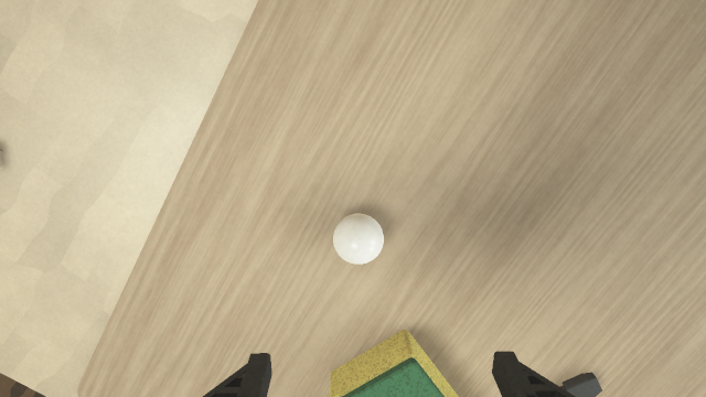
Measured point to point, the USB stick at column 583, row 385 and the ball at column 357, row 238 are 0.180m apart.
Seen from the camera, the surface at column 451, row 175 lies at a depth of 0.237m.
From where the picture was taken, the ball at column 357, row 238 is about 0.219m away.
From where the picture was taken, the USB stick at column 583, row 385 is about 0.276m away.
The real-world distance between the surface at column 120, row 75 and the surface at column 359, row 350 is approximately 0.200m.
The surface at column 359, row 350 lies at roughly 0.271m from the camera.
